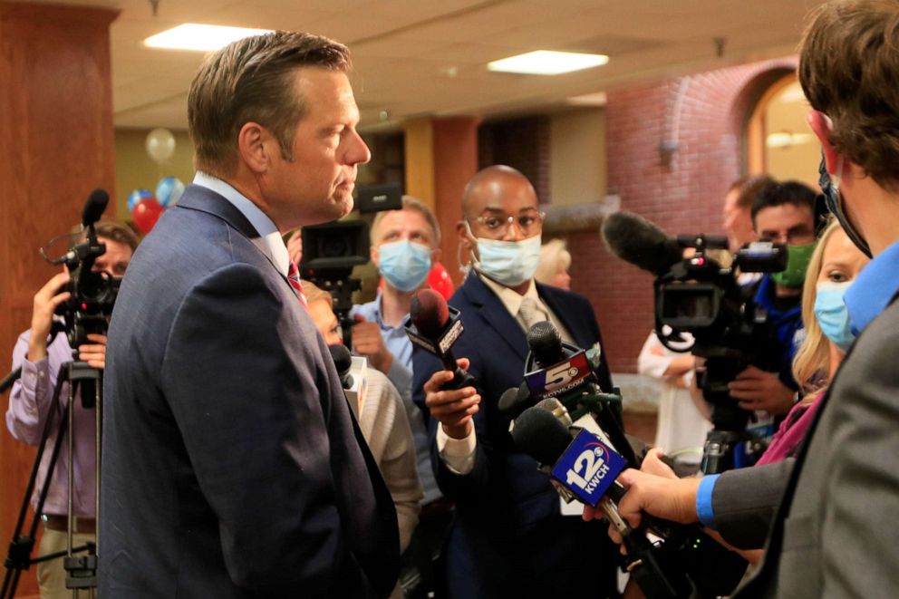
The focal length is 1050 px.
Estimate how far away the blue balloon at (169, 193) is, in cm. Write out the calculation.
Edges: (178, 178), (159, 203)
Real size ≈ 23.0 cm
Size in the image = √((178 − 159)² + (203 − 178)²) = 31 px
Depth = focal length × real size / size in the image = 1050 × 23.0 / 31 = 779.0 cm
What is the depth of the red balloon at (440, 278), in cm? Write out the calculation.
Edges: (429, 271), (454, 291)
Real size ≈ 12.2 cm
Size in the image = √((454 − 429)² + (291 − 271)²) = 32 px
Depth = focal length × real size / size in the image = 1050 × 12.2 / 32 = 400.3 cm
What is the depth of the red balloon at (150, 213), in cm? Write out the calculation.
Edges: (134, 225), (158, 201)
Real size ≈ 20.4 cm
Size in the image = √((158 − 134)² + (225 − 201)²) = 34 px
Depth = focal length × real size / size in the image = 1050 × 20.4 / 34 = 630.0 cm
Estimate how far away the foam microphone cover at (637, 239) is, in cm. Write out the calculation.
Edges: (604, 220), (679, 261)
Real size ≈ 22.1 cm
Size in the image = √((679 − 604)² + (261 − 220)²) = 85 px
Depth = focal length × real size / size in the image = 1050 × 22.1 / 85 = 273.0 cm
